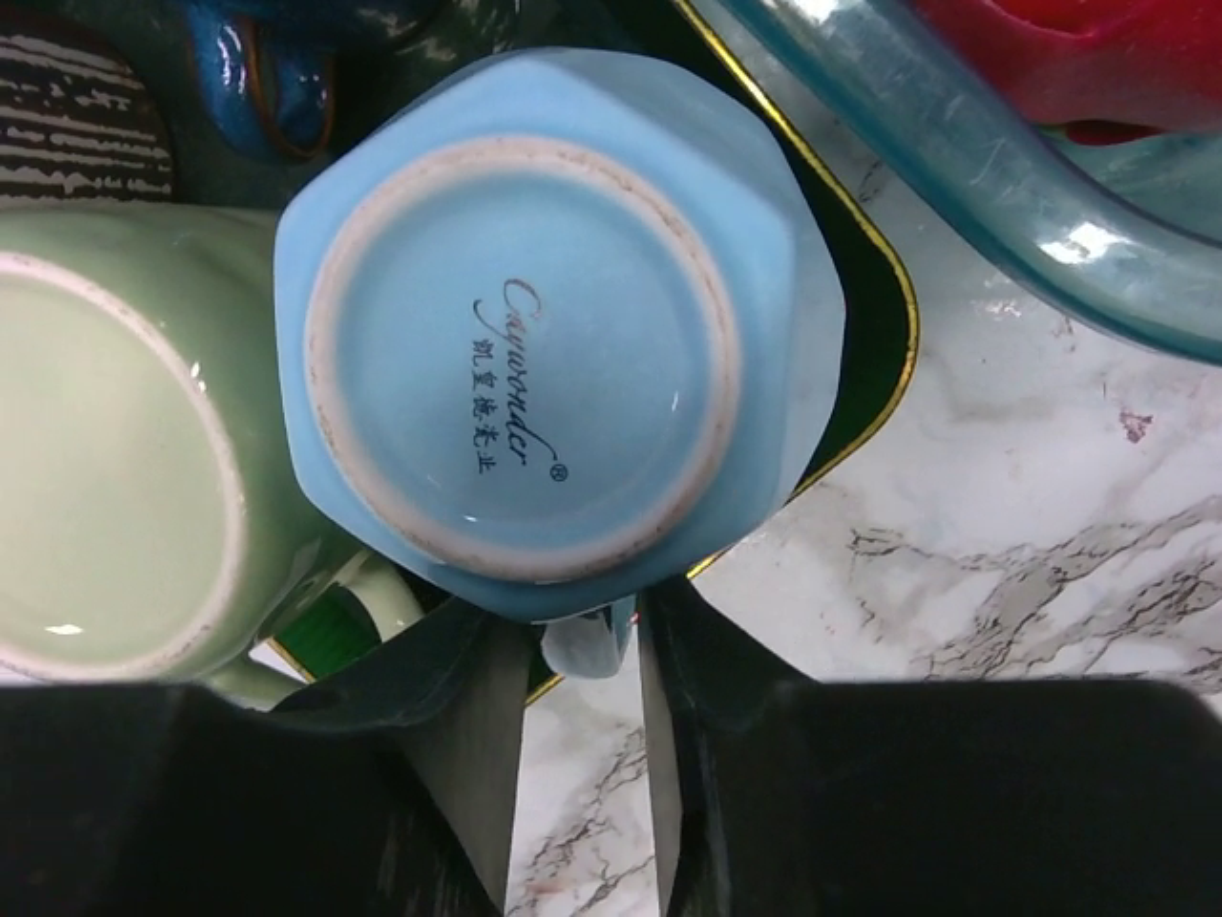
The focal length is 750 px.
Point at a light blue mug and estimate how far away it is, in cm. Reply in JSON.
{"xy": [562, 300], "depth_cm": 7.8}
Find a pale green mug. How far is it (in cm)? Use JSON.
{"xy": [163, 543], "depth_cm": 11.6}
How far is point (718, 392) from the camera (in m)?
0.08
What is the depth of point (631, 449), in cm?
8.1
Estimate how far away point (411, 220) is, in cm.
7.6
